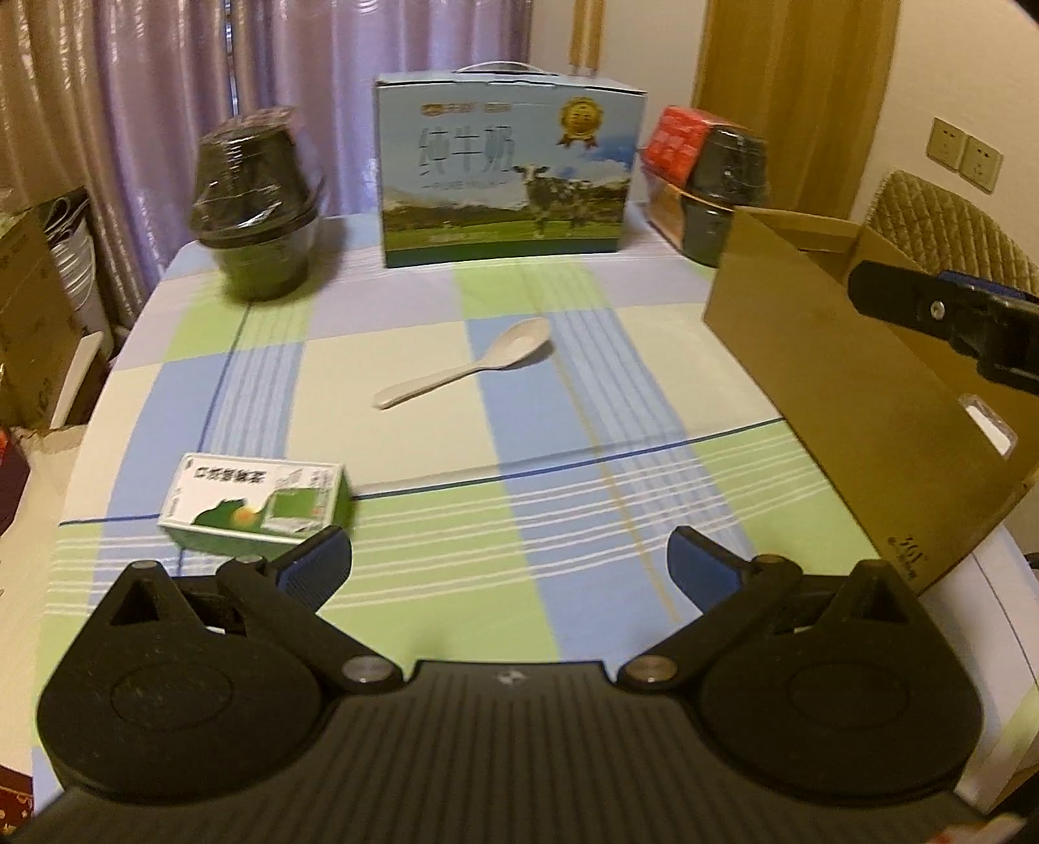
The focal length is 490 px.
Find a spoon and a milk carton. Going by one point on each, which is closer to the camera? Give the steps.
Spoon: pixel (468, 372), depth ≈ 37.8 cm
Milk carton: pixel (504, 173), depth ≈ 44.3 cm
Depths: 37.8 < 44.3
Closer: spoon
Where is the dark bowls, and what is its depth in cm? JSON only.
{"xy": [257, 202], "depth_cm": 35.0}
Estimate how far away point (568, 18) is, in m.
0.829
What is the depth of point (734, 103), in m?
0.592
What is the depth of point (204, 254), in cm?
50.6
